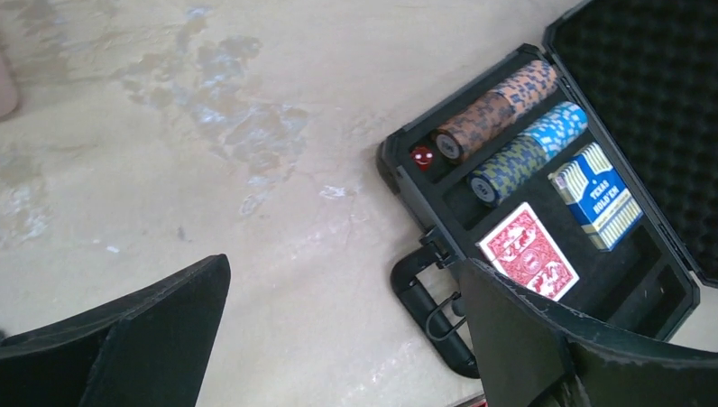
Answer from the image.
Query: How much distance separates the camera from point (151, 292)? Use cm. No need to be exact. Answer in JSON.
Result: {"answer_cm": 10}
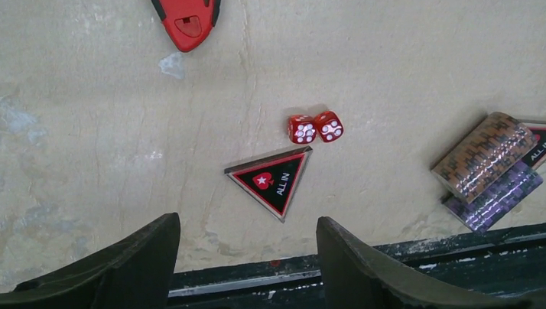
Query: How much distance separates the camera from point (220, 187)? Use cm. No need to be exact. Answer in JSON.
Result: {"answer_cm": 27}
